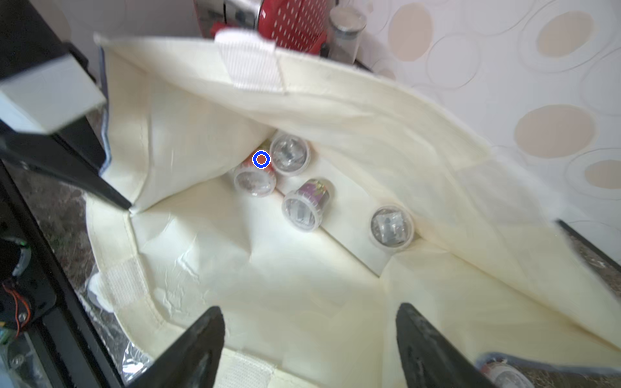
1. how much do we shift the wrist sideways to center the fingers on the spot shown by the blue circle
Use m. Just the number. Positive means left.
0.081
